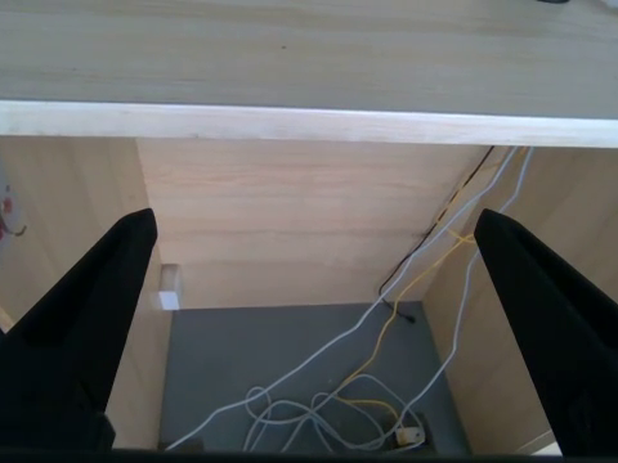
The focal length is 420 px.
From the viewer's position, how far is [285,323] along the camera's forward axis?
1.244 meters

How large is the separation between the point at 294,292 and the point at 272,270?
0.410 feet

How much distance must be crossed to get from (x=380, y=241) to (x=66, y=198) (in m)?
0.791

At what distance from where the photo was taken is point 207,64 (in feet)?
0.672

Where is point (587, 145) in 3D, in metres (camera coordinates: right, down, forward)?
(0.129, -0.040, 0.208)

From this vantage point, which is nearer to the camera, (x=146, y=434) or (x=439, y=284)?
(x=146, y=434)

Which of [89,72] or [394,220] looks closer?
[89,72]

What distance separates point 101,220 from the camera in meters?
0.575

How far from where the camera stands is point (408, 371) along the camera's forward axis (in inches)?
47.07

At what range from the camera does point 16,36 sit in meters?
0.205

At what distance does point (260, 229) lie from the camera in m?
1.012

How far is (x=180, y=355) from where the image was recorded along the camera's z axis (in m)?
1.148

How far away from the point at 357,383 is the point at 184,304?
0.515 metres

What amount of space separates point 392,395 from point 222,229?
2.037 ft

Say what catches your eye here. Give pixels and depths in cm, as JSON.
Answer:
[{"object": "counter", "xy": [262, 52], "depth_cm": 22.0}]

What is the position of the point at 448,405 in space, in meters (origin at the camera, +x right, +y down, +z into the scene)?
(0.369, 0.460, 1.156)

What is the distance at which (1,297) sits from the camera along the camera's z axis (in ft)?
1.008

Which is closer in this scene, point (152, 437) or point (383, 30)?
point (383, 30)
